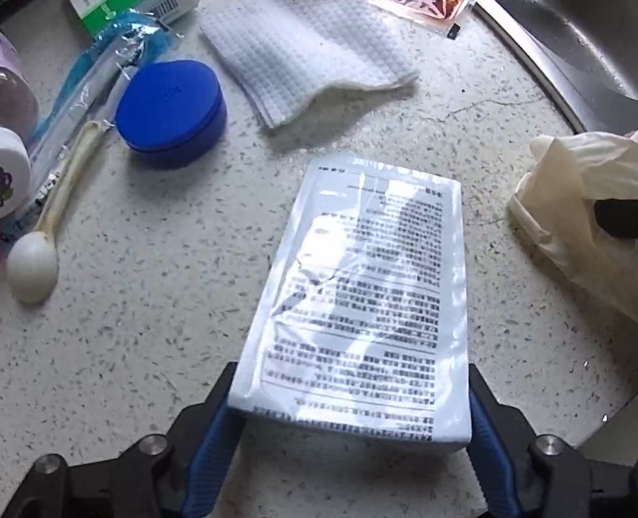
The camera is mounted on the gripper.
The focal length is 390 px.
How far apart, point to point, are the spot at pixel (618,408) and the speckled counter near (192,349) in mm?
Roughly 162 mm

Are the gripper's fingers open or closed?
The fingers are open, spread to either side of the packet.

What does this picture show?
A gripper with black and blue fingers is at a shiny printed packet on a speckled counter, with a blue lid, a white cloth or paper towel, a plastic bag and other items around it near a metal sink.

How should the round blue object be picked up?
Grip it by its sides.

